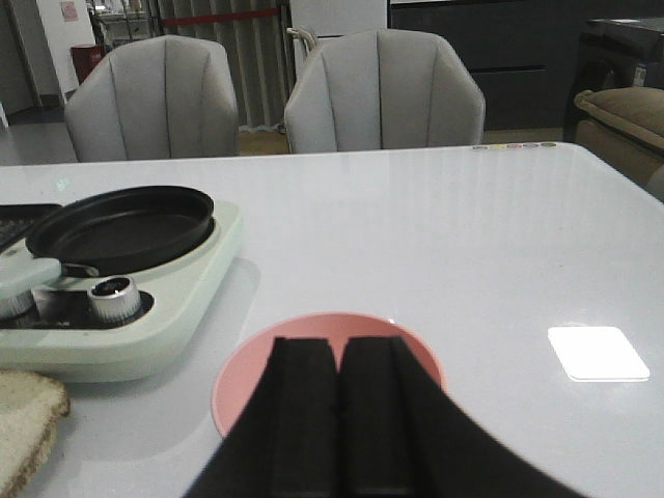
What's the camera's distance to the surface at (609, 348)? I'd estimate 0.385 m.
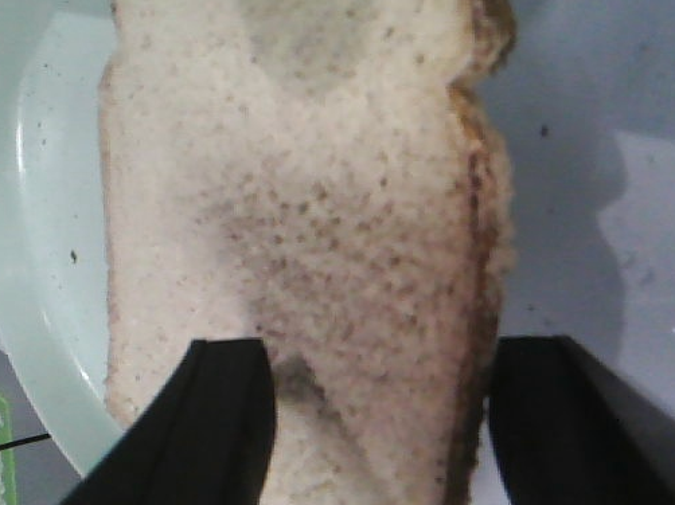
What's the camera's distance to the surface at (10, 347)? I'd estimate 0.235 m.
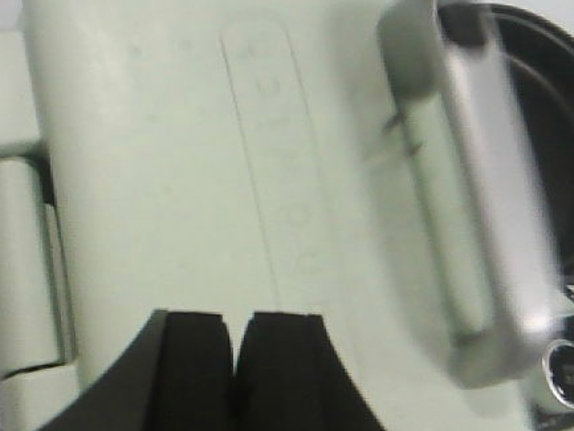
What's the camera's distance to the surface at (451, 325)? I'd estimate 0.250 m.
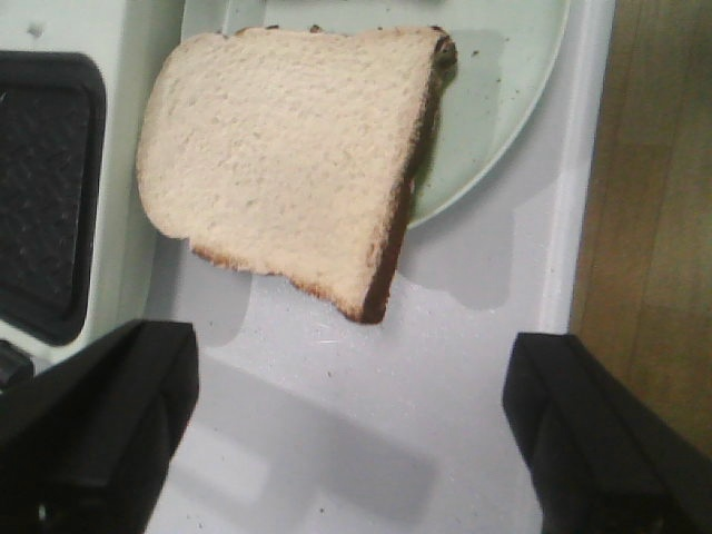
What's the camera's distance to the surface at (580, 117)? I'd estimate 0.204 m.
